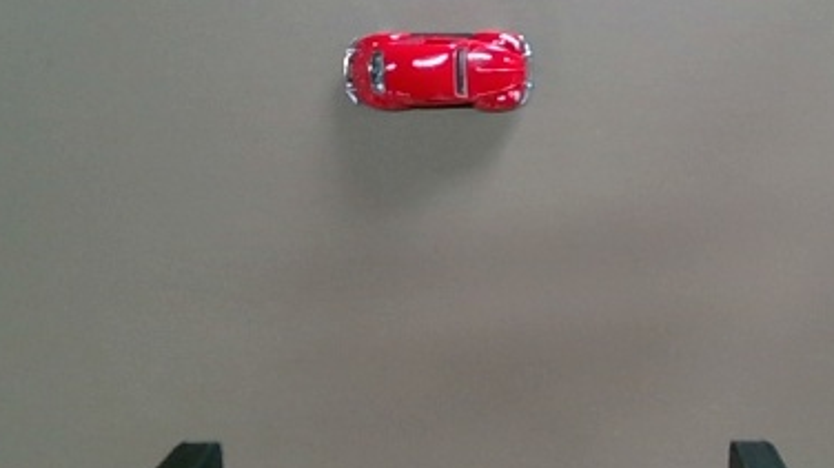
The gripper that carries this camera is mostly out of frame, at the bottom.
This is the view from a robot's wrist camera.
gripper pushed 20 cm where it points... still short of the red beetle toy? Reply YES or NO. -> YES
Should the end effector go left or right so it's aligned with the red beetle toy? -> left
